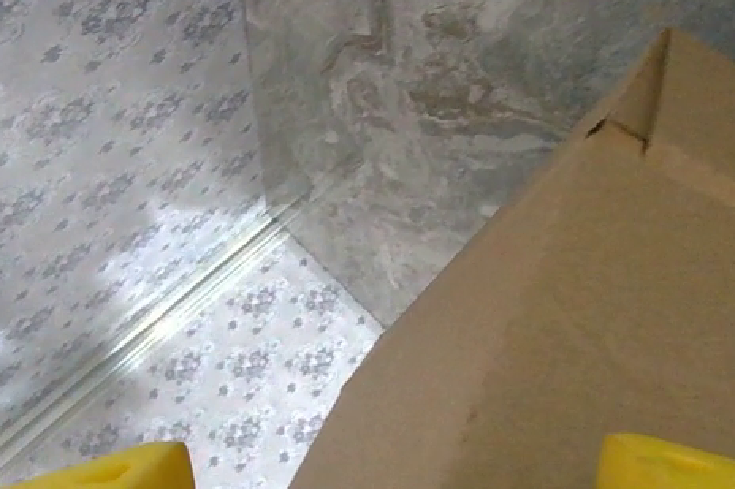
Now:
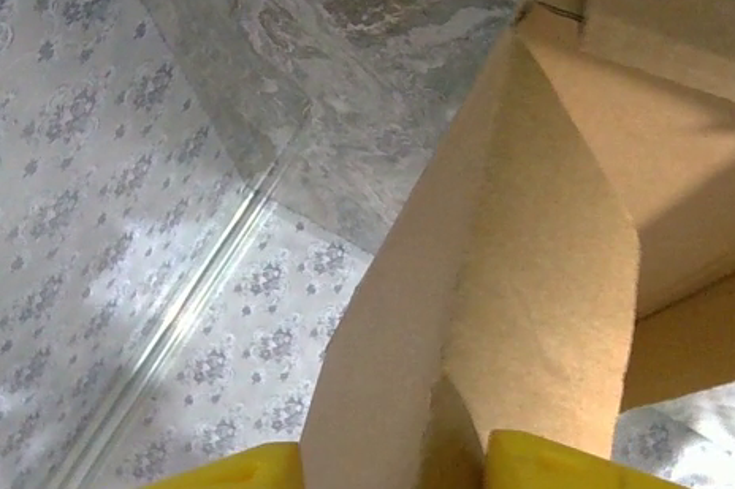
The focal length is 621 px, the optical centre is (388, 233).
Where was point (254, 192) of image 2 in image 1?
[272, 219]
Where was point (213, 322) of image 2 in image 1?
[198, 326]
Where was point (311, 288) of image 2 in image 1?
[297, 321]
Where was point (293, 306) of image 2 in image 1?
[277, 333]
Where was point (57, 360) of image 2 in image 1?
[55, 320]
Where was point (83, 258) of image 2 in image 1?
[113, 236]
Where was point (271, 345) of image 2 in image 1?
[246, 364]
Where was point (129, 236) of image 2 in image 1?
[156, 227]
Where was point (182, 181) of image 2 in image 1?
[218, 192]
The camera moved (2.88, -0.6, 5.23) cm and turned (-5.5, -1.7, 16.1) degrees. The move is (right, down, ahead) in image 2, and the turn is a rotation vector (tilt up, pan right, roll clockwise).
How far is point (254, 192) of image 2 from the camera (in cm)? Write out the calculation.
In image 1: (272, 219)
Lens distortion: small
With the camera's turn undone = (272, 219) rotated by (5.5, 1.7, -16.1) degrees = (283, 190)
Shift in x = 283 - 254 = 29 px
Pixels from centre = 283 - 388 = -105 px
Depth = (focal length * move right - pixels from centre * move ahead) / shift = (621 * 2.88 - (-105) * 5.23) / 29 = (1788.48 - (-549.15)) / 29 = 2337.63 / 29 = 80.6 cm
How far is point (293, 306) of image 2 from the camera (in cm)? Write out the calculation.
In image 1: (277, 333)
Lens distortion: small
With the camera's turn undone = (277, 333) rotated by (5.5, 1.7, -16.1) degrees = (320, 297)
Shift in x = 320 - 293 = 27 px
Pixels from centre = 320 - 388 = -68 px
Depth = (focal length * move right - pixels from centre * move ahead) / shift = (621 * 2.88 - (-68) * 5.23) / 27 = (1788.48 - (-355.64)) / 27 = 2144.12 / 27 = 79.4 cm
